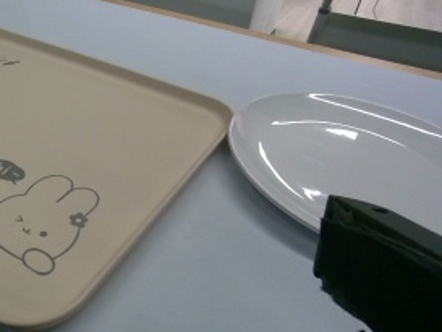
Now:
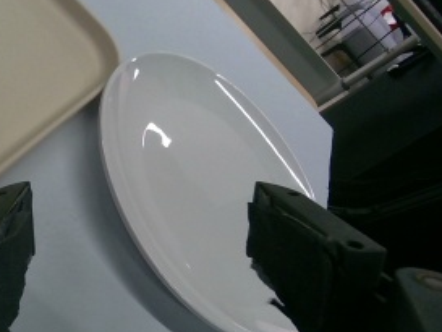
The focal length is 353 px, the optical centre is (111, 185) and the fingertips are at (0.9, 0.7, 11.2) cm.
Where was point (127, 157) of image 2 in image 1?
[259, 162]
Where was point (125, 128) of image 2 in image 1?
[252, 149]
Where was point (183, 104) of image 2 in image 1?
[295, 122]
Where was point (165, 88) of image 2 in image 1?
[275, 116]
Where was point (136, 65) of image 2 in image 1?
[244, 112]
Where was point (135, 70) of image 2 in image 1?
[244, 115]
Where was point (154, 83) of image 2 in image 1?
[262, 116]
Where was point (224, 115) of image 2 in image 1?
[340, 119]
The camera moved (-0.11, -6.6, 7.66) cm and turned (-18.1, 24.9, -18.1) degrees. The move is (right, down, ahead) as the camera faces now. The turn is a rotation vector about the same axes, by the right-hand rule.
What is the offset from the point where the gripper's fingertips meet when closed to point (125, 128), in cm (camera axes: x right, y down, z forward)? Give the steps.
Same point in image 1: (252, 149)
Lens distortion: small
Without the rotation = (252, 149) rotated by (18.1, -24.9, 18.1) degrees = (119, 59)
Disparity in y = 59 - 128 = -69 px
Pixels from centre = 59 - 185 = -126 px
Depth = (focal length · move down - pixels from centre · move ahead) / disparity = (353 · (-6.6) - (-126) · 7.66) / (-69) = (-2329.8 - (-965.16)) / (-69) = -1364.64 / (-69) = 19.8 cm
Right of the camera = (x - centre x) · depth / focal length = (125 - 111) · 19.8 / 353 = 0.8 cm
Down from the camera = (y - centre y) · depth / focal length = (128 - 185) · 19.8 / 353 = -3.2 cm
Offset = (right, down, depth) - fingertips = (0.8, -3.2, 19.8) - (0.9, 0.7, 11.2) = (-0.1, -3.9, 8.6) cm
Between the fingers? no
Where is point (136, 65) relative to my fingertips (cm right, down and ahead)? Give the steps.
Same point in image 1: (244, 112)
Lens distortion: small
Without the rotation = (244, 112) rotated by (18.1, -24.9, 18.1) degrees = (125, 19)
Disparity in y = 19 - 65 = -46 px
Pixels from centre = 19 - 185 = -166 px
Depth = (focal length · move down - pixels from centre · move ahead) / disparity = (353 · (-6.6) - (-166) · 7.66) / (-46) = (-2329.8 - (-1271.56)) / (-46) = -1058.24 / (-46) = 23.0 cm
Right of the camera = (x - centre x) · depth / focal length = (136 - 111) · 23.0 / 353 = 1.6 cm
Down from the camera = (y - centre y) · depth / focal length = (65 - 185) · 23.0 / 353 = -7.8 cm
Offset = (right, down, depth) - fingertips = (1.6, -7.8, 23.0) - (0.9, 0.7, 11.2) = (0.7, -8.5, 11.8) cm
Between the fingers? no
